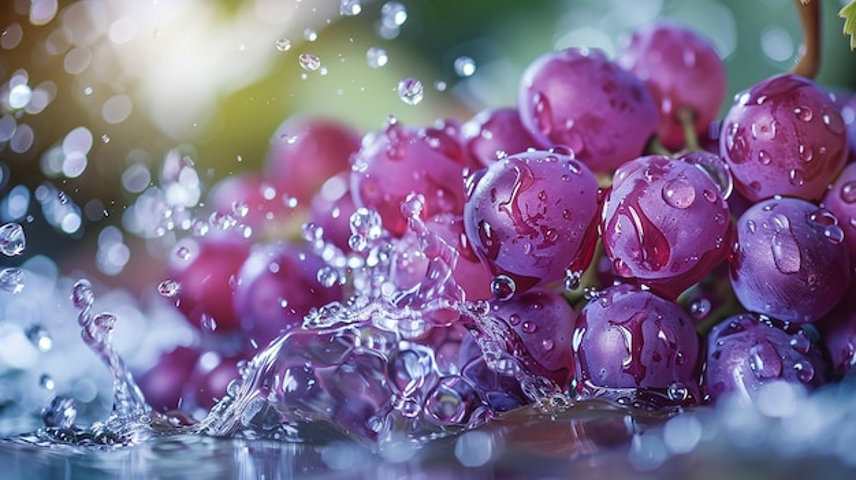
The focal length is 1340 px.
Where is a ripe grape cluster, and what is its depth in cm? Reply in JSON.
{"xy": [536, 246], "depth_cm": 20.8}
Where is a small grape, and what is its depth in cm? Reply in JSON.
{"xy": [587, 107], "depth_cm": 23.4}
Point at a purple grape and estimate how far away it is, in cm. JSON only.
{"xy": [665, 223], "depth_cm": 20.3}
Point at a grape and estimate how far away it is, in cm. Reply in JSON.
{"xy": [533, 216], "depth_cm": 20.7}
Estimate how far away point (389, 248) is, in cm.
24.2
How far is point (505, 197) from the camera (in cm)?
20.7
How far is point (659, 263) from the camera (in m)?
0.204
